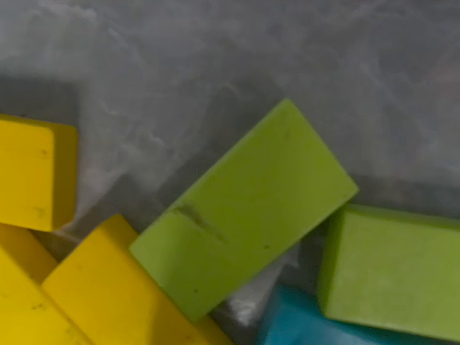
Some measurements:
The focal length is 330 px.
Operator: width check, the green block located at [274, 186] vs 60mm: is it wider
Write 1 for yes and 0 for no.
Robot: 0
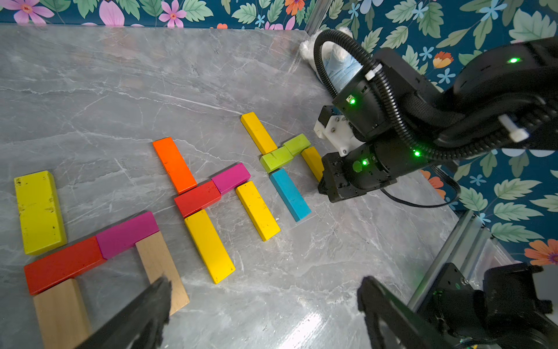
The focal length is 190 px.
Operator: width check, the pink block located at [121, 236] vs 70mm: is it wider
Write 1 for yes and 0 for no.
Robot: 0
